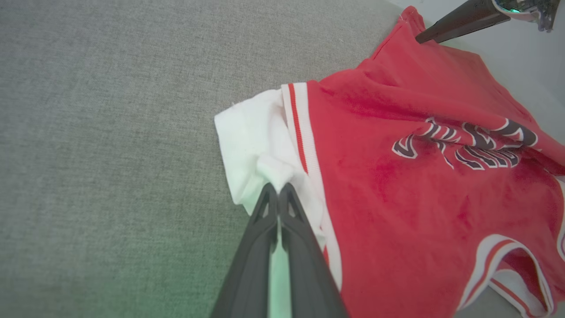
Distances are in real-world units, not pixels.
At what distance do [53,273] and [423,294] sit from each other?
18.1cm

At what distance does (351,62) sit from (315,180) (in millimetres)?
113

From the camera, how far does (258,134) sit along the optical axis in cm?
12.0

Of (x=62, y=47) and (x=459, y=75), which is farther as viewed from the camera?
(x=459, y=75)

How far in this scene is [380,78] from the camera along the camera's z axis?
0.17 m

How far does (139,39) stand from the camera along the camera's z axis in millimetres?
136

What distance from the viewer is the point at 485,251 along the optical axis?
0.14 meters

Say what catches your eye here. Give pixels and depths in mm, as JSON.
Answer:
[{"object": "white sleeve", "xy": [251, 141], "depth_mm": 118}]

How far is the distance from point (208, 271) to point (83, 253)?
0.06 m

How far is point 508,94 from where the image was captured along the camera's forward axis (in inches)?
10.02

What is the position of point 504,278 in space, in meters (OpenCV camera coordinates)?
(0.159, 0.089, 0.143)

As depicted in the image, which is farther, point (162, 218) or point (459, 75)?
point (459, 75)

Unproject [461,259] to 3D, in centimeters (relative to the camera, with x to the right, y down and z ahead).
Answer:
(11.0, 6.5, 12.8)

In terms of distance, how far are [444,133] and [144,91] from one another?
0.680 ft

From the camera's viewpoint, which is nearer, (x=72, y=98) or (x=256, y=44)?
(x=72, y=98)

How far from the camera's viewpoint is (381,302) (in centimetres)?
11.0

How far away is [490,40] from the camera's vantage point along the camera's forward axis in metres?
0.32

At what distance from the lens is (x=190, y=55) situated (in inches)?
5.56
